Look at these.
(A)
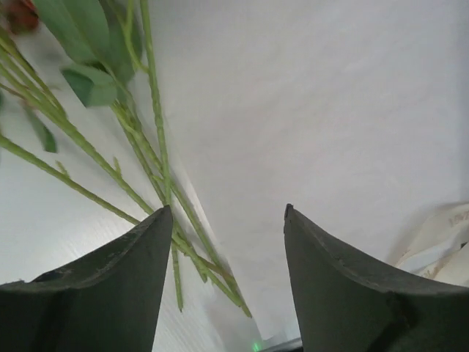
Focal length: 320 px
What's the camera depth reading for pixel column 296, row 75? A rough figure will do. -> around 24 cm
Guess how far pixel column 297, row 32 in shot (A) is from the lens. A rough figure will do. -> around 23 cm
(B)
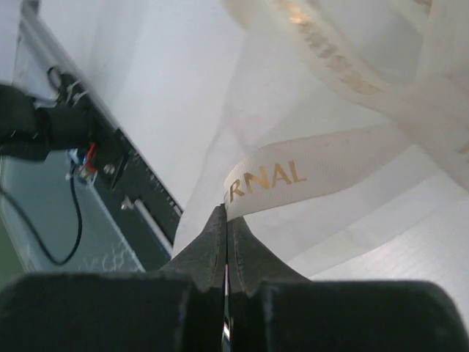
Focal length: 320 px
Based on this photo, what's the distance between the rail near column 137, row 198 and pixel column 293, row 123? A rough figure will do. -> around 25 cm
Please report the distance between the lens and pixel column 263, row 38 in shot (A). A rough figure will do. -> around 22 cm
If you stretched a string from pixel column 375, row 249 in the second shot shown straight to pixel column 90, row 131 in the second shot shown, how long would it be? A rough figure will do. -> around 39 cm
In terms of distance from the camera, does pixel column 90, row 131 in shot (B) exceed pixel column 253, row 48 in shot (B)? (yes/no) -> yes
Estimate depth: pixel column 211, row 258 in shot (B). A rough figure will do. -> around 8 cm
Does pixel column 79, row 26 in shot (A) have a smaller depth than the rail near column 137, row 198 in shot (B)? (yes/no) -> yes
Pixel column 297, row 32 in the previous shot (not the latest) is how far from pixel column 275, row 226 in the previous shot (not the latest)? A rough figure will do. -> around 16 cm
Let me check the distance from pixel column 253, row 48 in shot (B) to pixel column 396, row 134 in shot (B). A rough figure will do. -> around 14 cm
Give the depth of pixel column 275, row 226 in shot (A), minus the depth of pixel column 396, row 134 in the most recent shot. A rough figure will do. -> 8 cm
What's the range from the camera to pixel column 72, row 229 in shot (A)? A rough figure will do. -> around 27 cm
